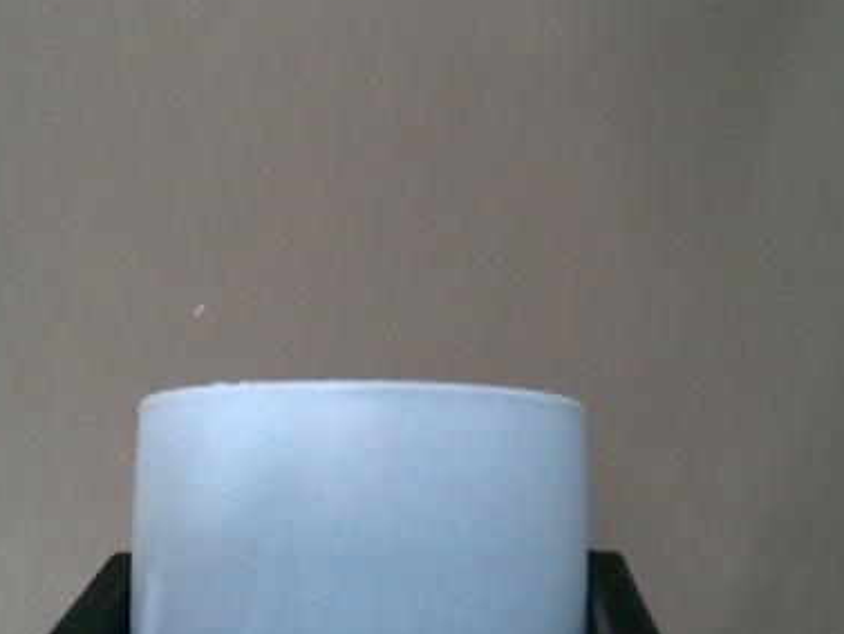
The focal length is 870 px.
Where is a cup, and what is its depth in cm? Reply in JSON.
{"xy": [359, 549], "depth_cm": 11.6}
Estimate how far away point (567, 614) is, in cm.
13.0
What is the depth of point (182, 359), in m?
0.48
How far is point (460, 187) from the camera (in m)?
0.48
